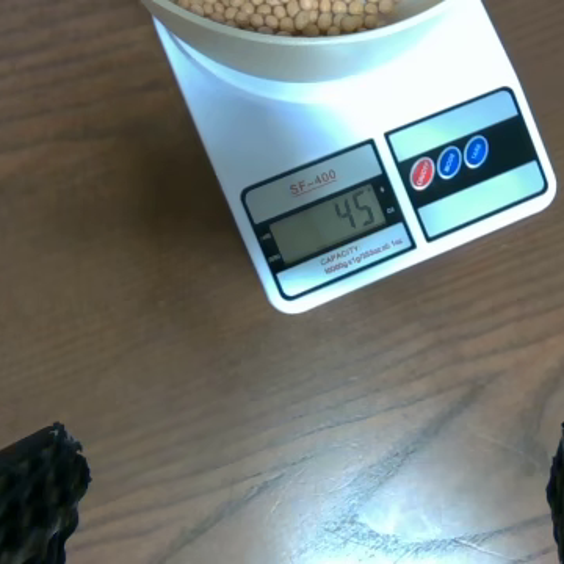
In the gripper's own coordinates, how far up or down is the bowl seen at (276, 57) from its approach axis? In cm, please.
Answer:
It's 6.5 centimeters up.
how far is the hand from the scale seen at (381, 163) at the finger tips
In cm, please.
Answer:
Distance is 17.0 centimeters.
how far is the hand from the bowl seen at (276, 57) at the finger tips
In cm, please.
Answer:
Distance is 12.9 centimeters.
